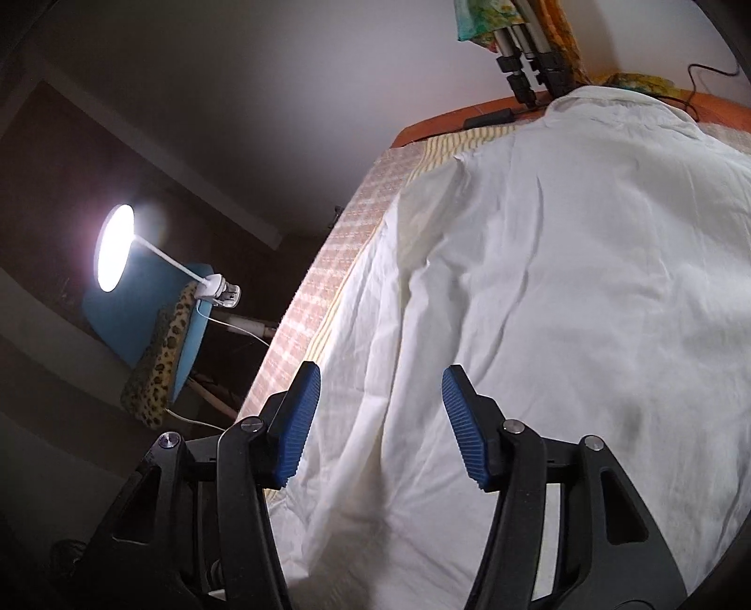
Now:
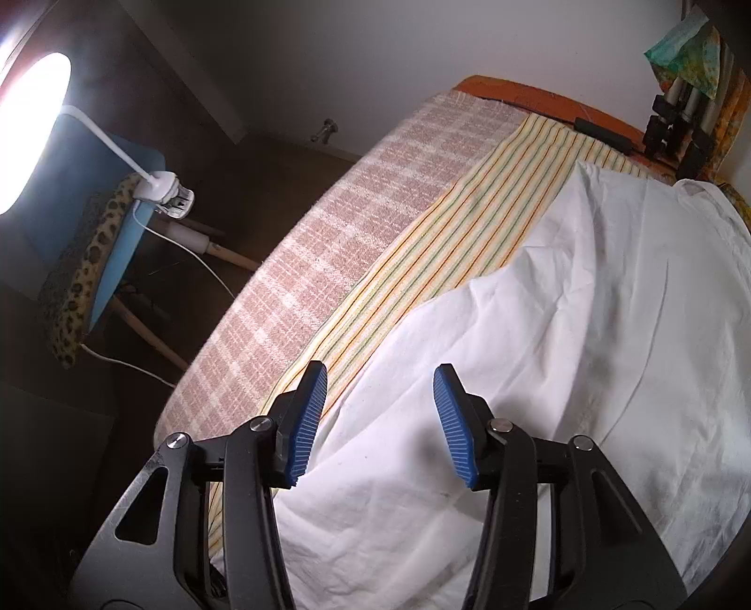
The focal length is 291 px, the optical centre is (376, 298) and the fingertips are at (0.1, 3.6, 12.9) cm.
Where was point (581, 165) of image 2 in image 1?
[456, 157]
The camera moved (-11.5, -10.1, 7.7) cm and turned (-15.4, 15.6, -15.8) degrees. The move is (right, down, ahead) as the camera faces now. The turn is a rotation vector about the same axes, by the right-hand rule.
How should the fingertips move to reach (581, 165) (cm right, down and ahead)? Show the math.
Same point in image 1: (456, 157)
Lens distortion: too large to triangulate
Depth by eye ≈ 20.5 cm
Right of the camera ≈ 19.7 cm
Down from the camera ≈ -12.8 cm
From the fingertips = (right, down, depth) - fingertips = (19.7, -12.8, 20.5) - (0.1, 3.6, 12.9) = (19.6, -16.4, 7.6) cm
Would closing now pinch that exact spot? no
